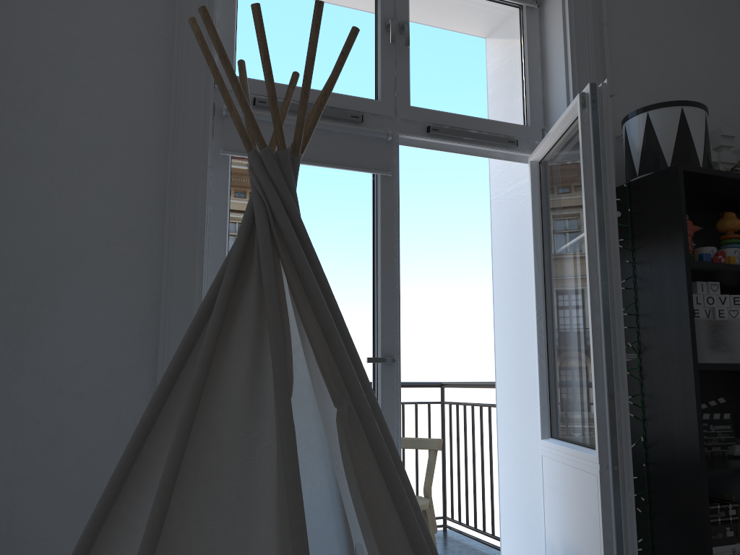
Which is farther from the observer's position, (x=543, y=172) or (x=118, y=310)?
(x=543, y=172)

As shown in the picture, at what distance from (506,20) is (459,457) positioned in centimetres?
275

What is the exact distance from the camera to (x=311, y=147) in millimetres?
2067

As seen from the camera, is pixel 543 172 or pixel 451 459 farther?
pixel 451 459

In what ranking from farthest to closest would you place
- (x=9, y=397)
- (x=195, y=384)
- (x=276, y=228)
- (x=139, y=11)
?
(x=139, y=11), (x=9, y=397), (x=276, y=228), (x=195, y=384)

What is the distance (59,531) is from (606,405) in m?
1.42

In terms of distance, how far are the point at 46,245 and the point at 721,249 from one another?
2015 mm

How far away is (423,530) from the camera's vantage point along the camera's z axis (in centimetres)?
119

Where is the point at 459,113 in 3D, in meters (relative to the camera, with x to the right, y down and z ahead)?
(0.33, -0.62, 2.33)

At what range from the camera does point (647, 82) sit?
251 centimetres

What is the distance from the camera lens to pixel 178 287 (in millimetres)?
1711

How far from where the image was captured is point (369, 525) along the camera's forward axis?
3.38 feet

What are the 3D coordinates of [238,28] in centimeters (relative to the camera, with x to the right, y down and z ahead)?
(-42, -82, 206)

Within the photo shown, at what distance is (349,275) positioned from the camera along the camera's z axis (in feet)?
6.82

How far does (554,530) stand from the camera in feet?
6.75

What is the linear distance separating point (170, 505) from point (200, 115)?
1.19 meters

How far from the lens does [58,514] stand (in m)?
1.56

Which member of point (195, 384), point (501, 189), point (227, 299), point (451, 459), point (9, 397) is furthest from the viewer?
point (451, 459)

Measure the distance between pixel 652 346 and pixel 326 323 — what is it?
4.38ft

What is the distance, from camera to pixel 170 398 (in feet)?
3.62

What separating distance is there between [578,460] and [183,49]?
1623 mm

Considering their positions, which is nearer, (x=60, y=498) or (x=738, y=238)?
(x=60, y=498)

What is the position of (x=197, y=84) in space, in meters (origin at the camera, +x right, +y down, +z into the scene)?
(-0.49, -0.56, 1.81)
